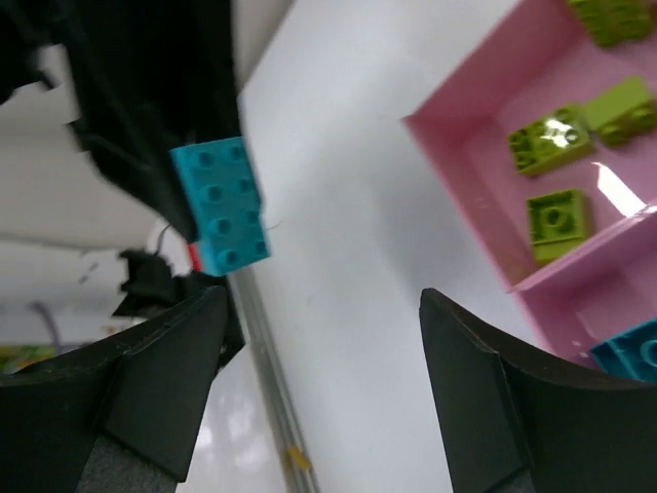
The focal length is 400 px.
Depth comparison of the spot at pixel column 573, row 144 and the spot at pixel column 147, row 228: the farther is the spot at pixel column 147, row 228.
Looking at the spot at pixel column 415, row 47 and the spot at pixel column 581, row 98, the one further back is the spot at pixel column 415, row 47.
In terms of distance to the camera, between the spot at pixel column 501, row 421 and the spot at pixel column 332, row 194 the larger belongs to the spot at pixel column 332, row 194.
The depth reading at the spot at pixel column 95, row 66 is 17.2 centimetres.
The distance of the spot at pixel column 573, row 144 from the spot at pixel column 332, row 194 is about 25.6 centimetres.
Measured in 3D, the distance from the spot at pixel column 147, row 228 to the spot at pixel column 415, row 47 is 66.9 centimetres.
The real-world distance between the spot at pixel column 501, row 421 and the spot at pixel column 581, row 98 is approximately 27.5 centimetres.
